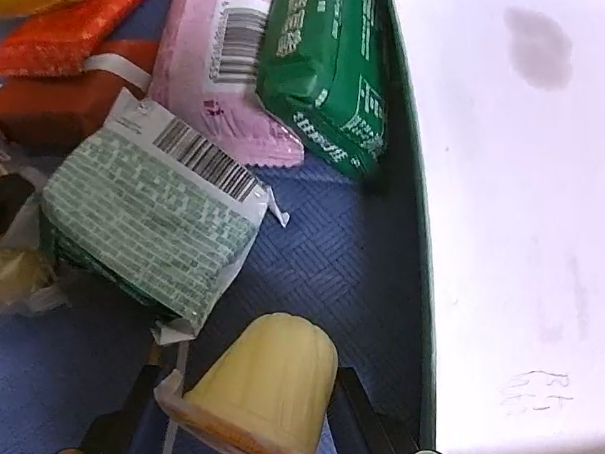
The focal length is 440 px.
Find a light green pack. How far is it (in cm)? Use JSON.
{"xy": [148, 223], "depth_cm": 11.9}
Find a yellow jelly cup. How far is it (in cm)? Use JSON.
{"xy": [271, 387], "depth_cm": 9.9}
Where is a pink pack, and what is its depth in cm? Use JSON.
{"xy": [219, 43], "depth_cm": 13.4}
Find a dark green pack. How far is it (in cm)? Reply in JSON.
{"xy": [329, 56], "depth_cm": 11.3}
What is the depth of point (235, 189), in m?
0.128
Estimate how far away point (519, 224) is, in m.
0.128
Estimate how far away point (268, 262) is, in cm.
14.4
